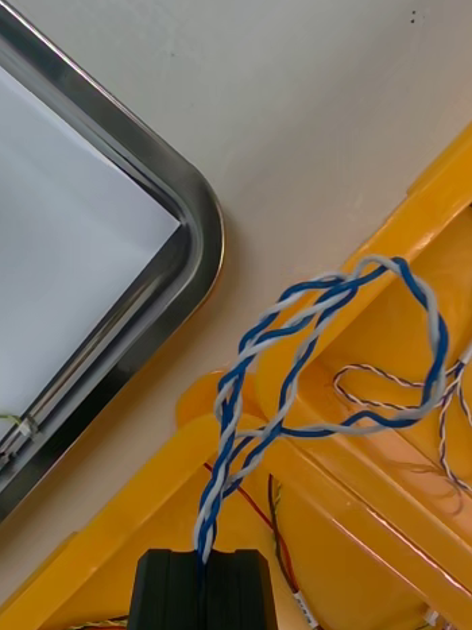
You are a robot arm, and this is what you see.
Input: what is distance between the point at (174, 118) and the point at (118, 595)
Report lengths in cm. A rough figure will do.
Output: It's about 25 cm.
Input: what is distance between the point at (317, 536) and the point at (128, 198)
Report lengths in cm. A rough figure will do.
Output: It's about 20 cm.
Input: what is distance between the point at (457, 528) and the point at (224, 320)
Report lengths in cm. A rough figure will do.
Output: It's about 13 cm.
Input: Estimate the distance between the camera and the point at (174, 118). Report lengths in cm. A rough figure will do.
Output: Close to 23 cm.
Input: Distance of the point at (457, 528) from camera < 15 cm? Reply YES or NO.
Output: NO
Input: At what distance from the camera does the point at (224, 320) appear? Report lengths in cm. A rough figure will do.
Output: It's 26 cm away.
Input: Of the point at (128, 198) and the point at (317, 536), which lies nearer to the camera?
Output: The point at (128, 198) sits closer.
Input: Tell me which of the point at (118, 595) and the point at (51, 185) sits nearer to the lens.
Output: It's the point at (51, 185).
